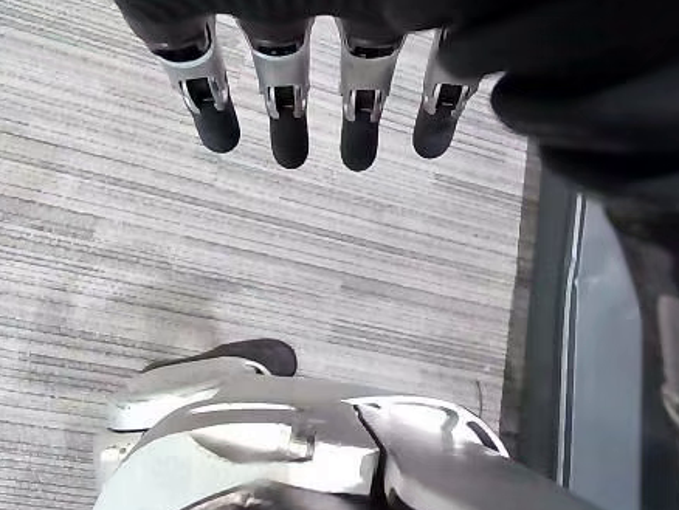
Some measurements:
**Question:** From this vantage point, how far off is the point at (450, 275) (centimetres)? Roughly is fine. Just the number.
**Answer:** 67

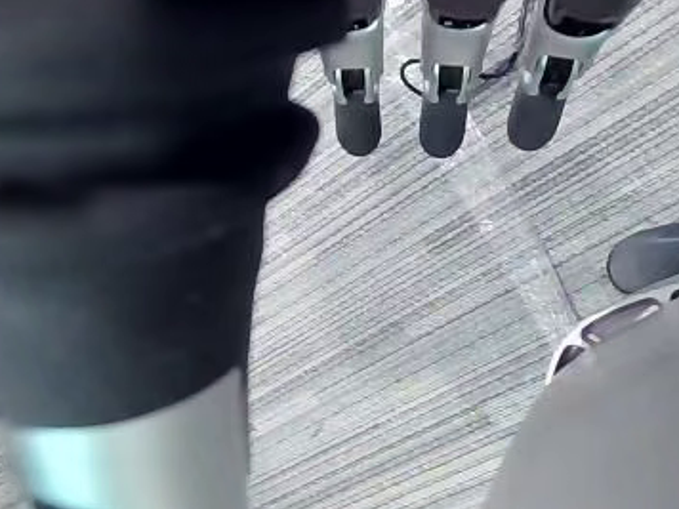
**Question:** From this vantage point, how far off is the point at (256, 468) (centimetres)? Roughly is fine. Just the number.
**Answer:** 75

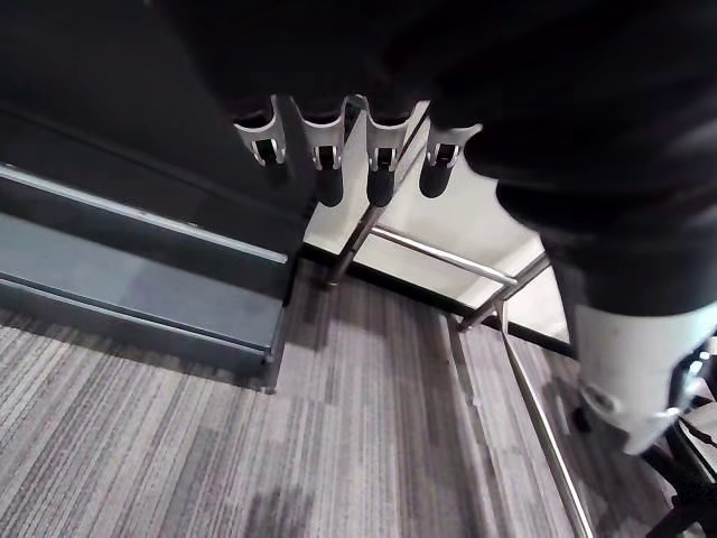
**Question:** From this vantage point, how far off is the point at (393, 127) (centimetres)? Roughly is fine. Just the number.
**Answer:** 13

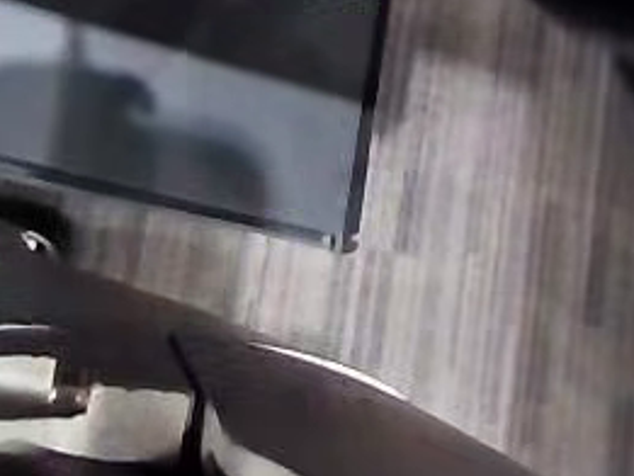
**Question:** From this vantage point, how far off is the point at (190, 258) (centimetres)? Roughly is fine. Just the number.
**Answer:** 65

